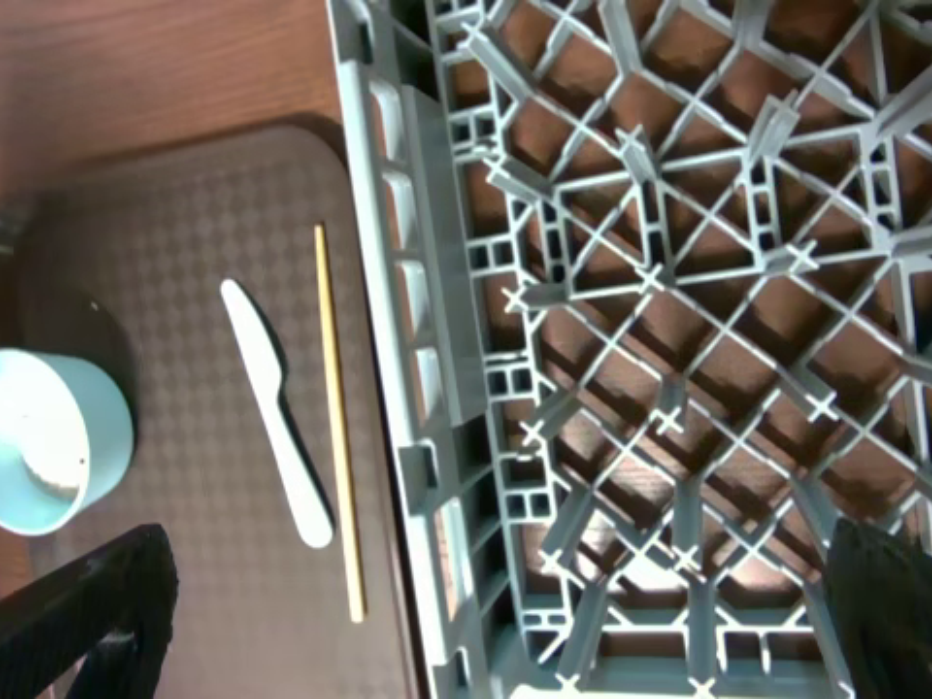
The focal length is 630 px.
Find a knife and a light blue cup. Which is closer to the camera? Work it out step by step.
Knife: at (263, 366), depth ≈ 38.4 cm
Light blue cup: at (37, 399), depth ≈ 42.5 cm
Compare the depths: 38.4 < 42.5
Closer to the camera: knife
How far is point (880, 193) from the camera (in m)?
0.278
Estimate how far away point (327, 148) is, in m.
0.362
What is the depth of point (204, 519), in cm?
41.2
